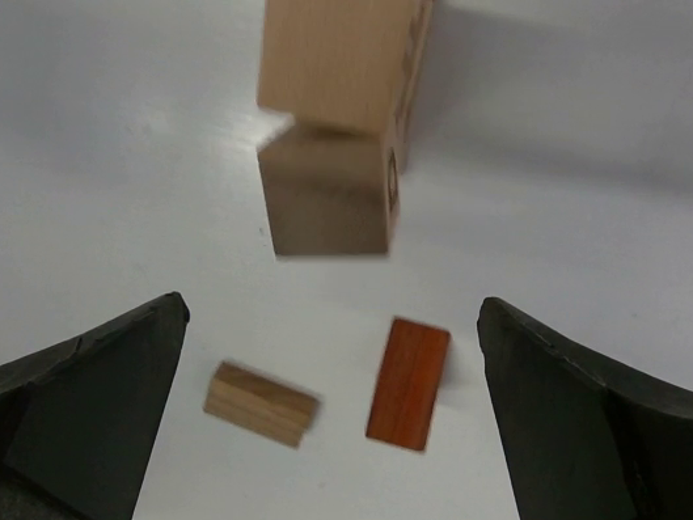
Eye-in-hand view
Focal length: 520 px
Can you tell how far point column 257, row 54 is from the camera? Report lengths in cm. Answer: approximately 21.1 cm
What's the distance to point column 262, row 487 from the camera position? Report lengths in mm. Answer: approximately 346 mm
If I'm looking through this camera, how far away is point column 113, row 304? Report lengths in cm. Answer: approximately 29.4 cm
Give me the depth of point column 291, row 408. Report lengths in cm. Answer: approximately 28.8 cm
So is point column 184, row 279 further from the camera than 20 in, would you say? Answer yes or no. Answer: no
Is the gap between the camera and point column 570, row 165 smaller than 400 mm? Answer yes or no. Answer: yes
